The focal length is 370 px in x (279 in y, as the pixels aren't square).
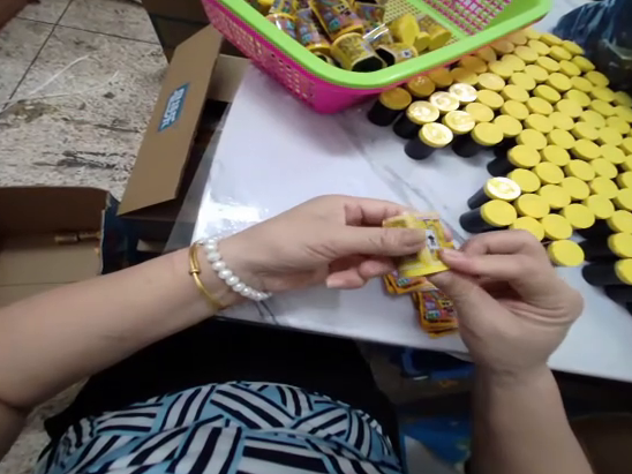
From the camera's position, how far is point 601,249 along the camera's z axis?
1.281 ft

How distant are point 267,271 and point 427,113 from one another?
26.0cm

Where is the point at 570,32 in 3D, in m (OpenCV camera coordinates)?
(0.342, -0.363, 0.464)

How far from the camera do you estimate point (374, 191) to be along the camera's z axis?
0.354 meters

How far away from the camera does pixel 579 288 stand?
38.3 centimetres

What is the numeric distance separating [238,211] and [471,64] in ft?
1.089

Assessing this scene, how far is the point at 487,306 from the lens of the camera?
22.7 centimetres

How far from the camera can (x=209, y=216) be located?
31.4cm

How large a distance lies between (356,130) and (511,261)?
0.240 m

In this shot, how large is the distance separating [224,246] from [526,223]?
267 millimetres

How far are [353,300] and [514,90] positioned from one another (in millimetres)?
344

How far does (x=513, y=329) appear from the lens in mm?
228

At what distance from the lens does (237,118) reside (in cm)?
34.6

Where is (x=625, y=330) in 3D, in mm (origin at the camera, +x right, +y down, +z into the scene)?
(308, 122, 379)

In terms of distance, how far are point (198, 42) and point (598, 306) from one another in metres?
0.839

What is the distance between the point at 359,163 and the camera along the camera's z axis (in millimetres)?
360

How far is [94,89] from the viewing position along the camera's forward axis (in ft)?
3.555

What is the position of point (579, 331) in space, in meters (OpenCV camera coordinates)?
(0.255, 0.121, 0.370)
